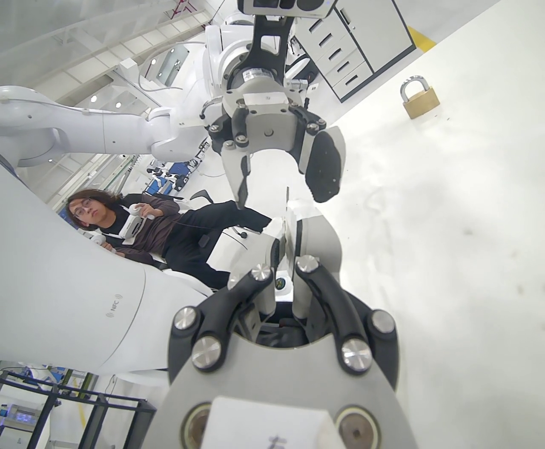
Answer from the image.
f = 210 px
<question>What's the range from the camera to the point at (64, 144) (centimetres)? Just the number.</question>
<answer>35.9</answer>
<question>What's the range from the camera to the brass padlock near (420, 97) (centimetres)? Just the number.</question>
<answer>31.0</answer>
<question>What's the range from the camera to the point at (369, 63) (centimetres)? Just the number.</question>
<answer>185.2</answer>
